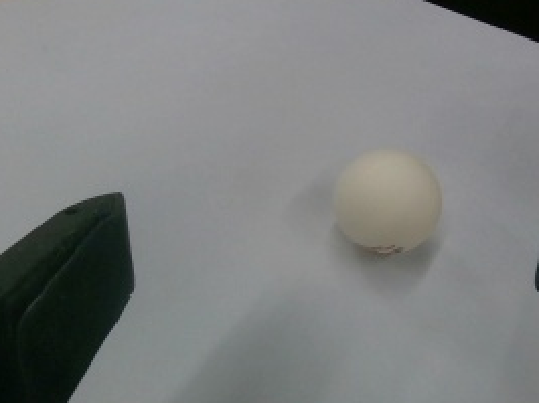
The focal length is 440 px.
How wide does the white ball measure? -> Close to 3.8 cm.
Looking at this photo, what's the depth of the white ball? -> That's 15.3 cm.
